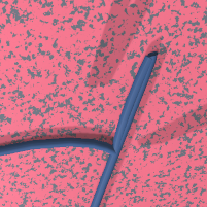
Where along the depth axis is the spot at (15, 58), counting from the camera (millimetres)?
Looks like 153 millimetres.

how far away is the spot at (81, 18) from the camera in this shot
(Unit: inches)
Its depth is about 6.1 inches.

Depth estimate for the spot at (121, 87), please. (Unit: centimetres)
I'd estimate 17.4 centimetres.

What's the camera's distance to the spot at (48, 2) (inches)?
I'd say 5.8 inches.

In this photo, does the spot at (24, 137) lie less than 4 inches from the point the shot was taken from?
no

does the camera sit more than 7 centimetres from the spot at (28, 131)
yes

